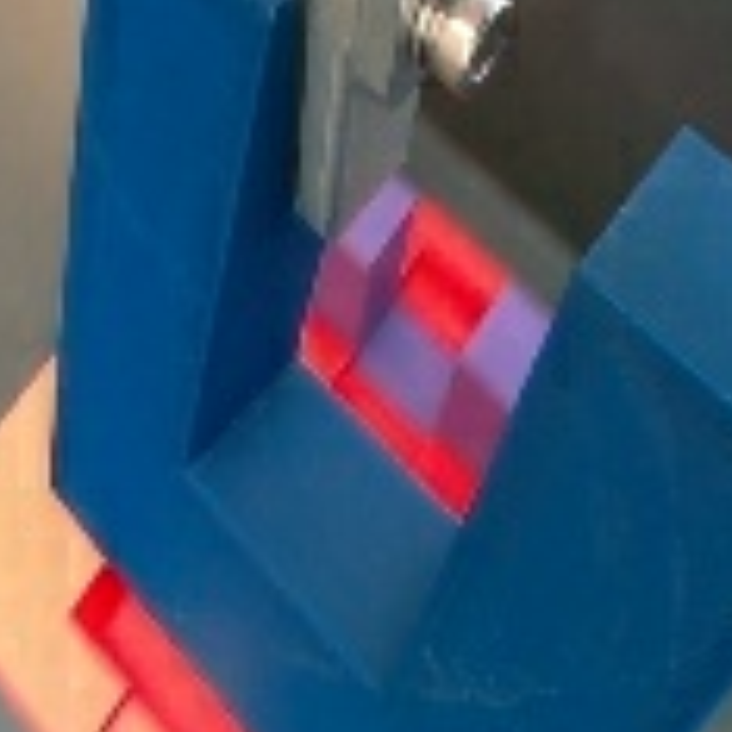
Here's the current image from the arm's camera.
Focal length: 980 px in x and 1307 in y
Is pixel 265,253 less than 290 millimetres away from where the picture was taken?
yep

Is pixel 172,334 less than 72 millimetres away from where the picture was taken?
nope

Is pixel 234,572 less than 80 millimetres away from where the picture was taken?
nope

